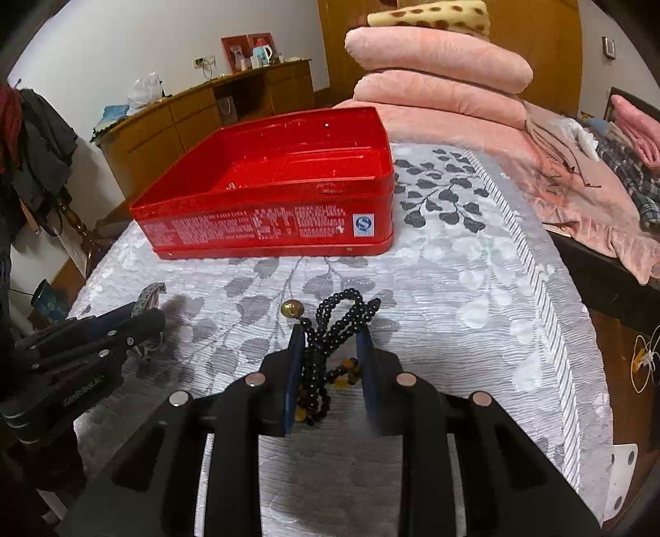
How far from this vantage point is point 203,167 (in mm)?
307

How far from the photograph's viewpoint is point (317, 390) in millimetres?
106

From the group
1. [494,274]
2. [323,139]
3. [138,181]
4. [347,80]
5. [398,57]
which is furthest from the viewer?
[347,80]

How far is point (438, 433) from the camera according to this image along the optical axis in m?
0.053

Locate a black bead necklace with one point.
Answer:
(334, 318)

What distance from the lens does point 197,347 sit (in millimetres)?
160

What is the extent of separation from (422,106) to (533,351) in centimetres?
85.3

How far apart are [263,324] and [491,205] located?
252 millimetres

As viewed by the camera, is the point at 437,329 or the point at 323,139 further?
the point at 323,139

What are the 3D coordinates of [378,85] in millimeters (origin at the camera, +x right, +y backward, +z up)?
(165, -697, 644)

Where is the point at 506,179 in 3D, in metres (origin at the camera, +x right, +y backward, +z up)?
(0.237, -0.265, 0.123)

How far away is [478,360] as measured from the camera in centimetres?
13.1

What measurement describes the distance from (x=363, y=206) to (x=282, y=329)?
98 mm

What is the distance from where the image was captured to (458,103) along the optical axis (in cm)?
62.1

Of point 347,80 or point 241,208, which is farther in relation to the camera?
point 347,80

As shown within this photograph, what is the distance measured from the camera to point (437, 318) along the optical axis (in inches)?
6.13

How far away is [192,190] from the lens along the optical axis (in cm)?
28.8

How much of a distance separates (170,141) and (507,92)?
1.755 m
